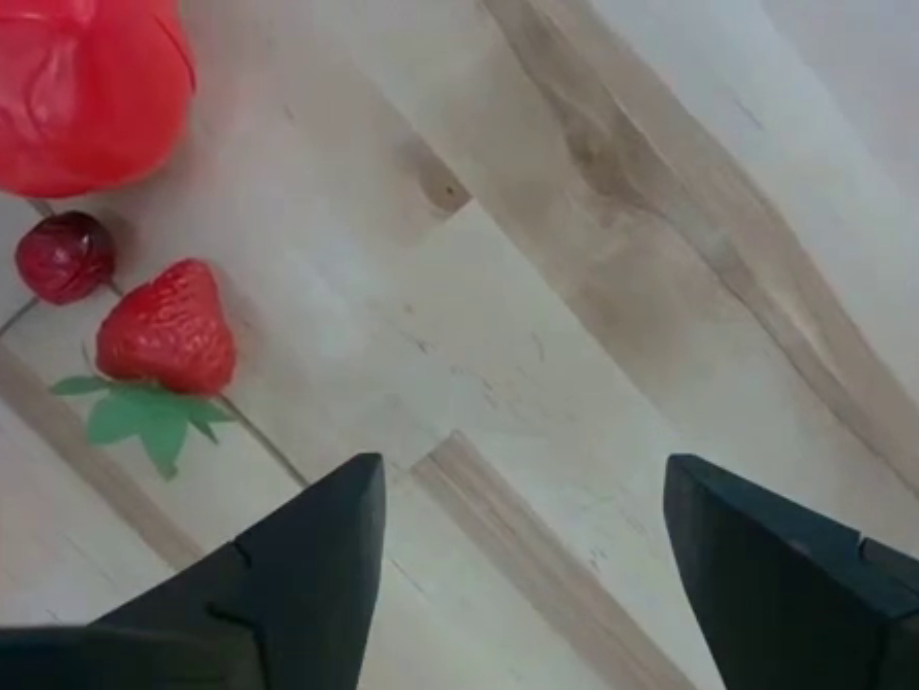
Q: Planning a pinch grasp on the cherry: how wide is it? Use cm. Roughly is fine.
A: 2 centimeters
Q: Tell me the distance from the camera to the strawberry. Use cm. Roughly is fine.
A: 15 centimeters
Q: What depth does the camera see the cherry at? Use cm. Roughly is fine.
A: 16 centimeters
